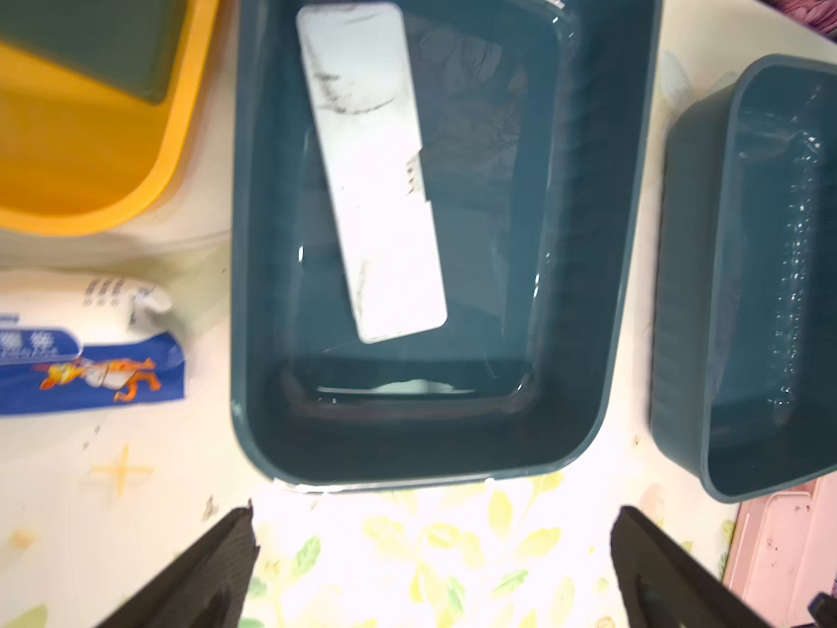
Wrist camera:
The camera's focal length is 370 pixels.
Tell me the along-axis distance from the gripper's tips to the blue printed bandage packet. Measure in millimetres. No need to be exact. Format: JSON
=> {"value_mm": 101}
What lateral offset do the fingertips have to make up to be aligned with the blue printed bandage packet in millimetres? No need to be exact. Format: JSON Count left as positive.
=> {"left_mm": 205}
